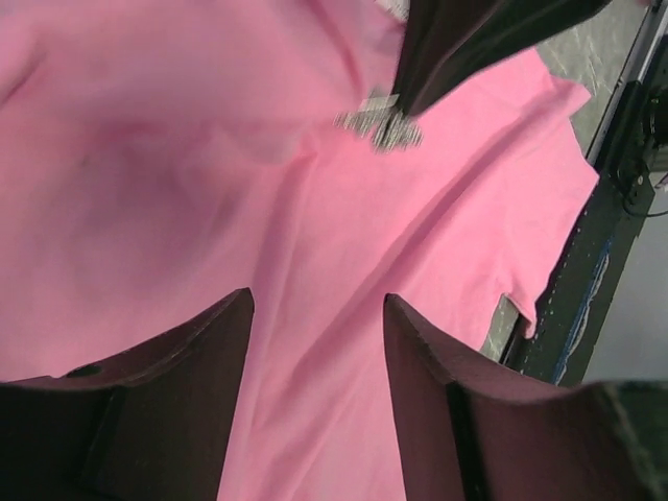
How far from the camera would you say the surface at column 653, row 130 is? 0.452 m
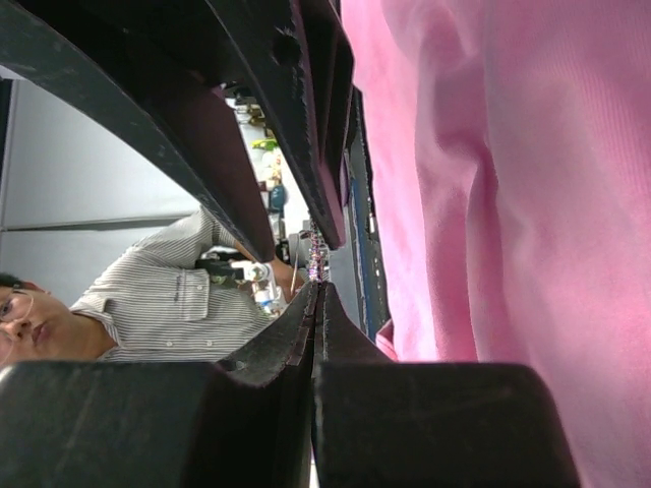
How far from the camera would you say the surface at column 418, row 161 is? 0.176 m
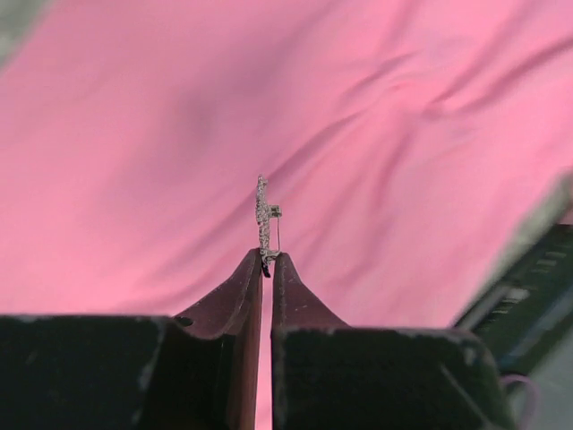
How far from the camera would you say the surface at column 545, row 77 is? 0.301 m
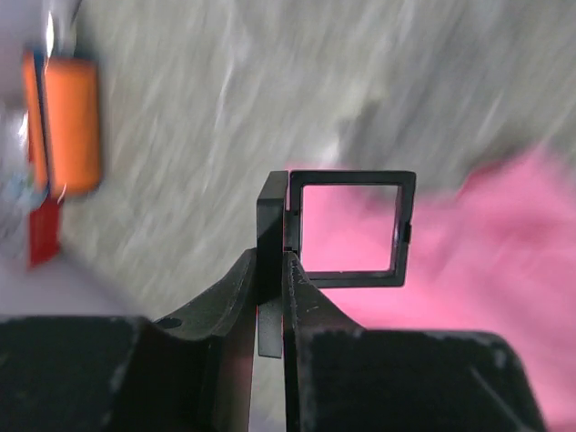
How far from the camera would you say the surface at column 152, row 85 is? 0.337 m
